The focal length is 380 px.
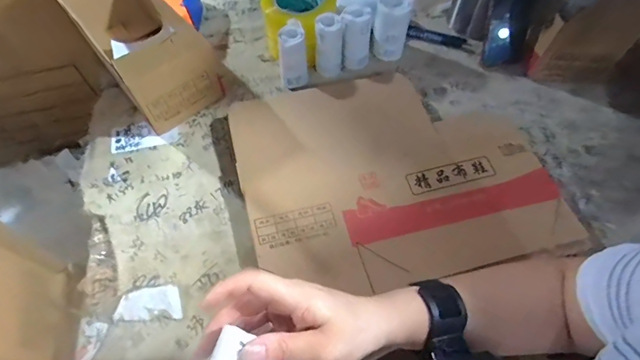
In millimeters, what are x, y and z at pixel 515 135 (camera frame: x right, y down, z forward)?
(320, -74, 624)

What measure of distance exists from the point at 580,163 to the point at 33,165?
1.129 meters

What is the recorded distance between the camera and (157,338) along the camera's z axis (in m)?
0.448

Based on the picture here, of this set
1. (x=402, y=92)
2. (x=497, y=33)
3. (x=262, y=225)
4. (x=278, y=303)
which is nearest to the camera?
(x=278, y=303)

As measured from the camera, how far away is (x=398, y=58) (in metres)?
0.726

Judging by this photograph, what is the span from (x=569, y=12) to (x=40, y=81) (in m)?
1.095

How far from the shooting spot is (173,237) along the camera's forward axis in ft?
1.687

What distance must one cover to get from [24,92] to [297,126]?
2.385 feet

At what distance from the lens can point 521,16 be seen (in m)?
0.668

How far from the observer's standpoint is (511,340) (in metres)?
0.343

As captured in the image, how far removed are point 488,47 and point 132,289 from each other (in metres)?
0.714

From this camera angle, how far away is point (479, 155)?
568mm

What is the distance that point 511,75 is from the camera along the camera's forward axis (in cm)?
73.1

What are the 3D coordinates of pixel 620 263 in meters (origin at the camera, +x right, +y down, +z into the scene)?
(0.239, 0.067, 0.305)

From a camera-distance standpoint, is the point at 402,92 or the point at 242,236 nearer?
the point at 242,236

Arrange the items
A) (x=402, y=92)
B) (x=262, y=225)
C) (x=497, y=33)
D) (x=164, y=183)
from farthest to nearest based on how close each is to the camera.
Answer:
(x=497, y=33)
(x=402, y=92)
(x=164, y=183)
(x=262, y=225)

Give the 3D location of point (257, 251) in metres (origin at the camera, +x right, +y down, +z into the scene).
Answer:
(-0.078, 0.090, 0.480)

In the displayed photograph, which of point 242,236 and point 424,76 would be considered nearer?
point 242,236

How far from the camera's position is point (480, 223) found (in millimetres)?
521

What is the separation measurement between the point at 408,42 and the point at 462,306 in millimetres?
579

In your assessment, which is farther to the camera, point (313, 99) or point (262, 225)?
point (313, 99)

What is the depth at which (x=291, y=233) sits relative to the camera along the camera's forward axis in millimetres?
491

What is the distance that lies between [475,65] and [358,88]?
0.874 ft
